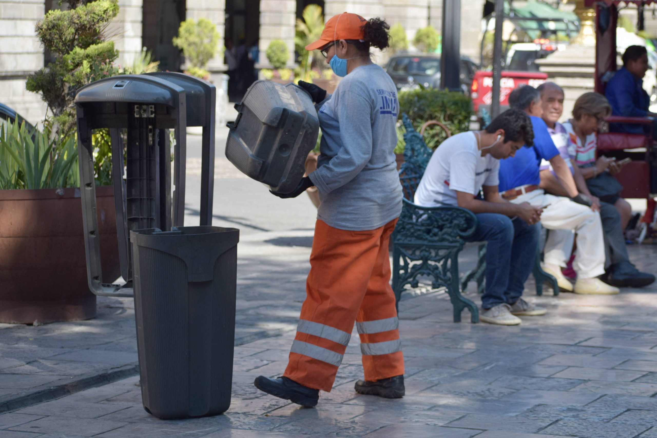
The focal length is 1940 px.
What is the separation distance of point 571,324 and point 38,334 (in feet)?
11.7

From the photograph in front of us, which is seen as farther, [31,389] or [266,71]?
[266,71]

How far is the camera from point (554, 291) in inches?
581

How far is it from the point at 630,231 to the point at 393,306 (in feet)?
35.2

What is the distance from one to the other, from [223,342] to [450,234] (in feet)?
14.6

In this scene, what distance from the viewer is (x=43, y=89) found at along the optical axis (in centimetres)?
1369

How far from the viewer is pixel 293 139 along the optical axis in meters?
8.40

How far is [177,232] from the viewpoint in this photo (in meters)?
8.72

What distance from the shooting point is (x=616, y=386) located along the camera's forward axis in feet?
32.0

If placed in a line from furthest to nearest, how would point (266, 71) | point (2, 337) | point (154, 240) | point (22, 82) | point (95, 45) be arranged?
point (266, 71), point (22, 82), point (95, 45), point (2, 337), point (154, 240)

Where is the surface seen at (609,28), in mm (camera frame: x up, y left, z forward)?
(2029, -2994, 20596)

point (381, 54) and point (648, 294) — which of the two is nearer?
point (648, 294)

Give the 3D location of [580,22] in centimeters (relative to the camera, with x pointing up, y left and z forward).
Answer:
(334, -428, 3289)

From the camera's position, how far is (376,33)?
8.97 metres

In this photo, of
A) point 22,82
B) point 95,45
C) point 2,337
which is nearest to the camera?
point 2,337

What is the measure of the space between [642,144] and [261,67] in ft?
145

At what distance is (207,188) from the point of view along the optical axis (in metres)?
9.26

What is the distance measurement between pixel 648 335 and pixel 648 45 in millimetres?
53607

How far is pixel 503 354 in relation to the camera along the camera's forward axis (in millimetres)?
11082

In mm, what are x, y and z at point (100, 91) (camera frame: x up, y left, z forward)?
(578, 1034, 8769)

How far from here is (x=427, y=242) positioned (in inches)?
505

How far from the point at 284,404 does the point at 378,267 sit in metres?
0.79

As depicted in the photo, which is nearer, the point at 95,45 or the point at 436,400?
the point at 436,400
